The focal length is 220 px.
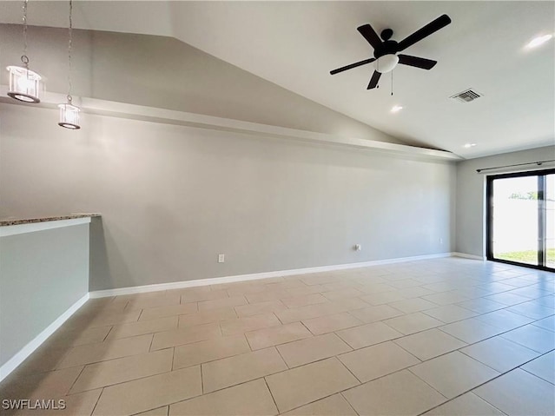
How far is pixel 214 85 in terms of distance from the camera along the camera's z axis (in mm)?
3425

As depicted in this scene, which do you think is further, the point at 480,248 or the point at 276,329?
the point at 480,248

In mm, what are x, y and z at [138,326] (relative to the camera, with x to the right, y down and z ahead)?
(-1407, 1196, 2206)

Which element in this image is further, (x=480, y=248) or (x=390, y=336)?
(x=480, y=248)

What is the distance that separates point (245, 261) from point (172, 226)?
4.19 feet

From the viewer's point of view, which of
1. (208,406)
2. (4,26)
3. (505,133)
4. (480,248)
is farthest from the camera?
(480,248)

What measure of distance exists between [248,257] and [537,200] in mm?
6031

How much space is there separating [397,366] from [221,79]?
4140mm

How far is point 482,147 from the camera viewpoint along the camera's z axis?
4732mm

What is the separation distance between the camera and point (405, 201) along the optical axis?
5074 millimetres

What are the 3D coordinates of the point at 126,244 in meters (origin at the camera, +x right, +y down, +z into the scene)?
(-2.12, 0.51, 3.05)

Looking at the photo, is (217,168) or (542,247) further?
(542,247)

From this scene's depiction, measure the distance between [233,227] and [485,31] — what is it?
12.7 feet

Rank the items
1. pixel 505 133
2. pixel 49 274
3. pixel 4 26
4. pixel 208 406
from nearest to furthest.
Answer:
pixel 208 406, pixel 49 274, pixel 4 26, pixel 505 133

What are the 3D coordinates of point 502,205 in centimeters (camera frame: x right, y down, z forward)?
(528, -6, 512)

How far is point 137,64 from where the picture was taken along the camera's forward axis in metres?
3.07

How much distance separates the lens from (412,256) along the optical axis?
519 centimetres

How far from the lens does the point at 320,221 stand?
4.21 metres

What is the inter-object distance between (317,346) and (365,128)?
414 centimetres

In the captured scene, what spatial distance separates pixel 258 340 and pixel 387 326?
4.41ft

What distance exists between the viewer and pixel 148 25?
295 centimetres

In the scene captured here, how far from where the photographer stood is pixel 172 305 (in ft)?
8.86

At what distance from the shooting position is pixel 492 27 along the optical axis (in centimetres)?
224
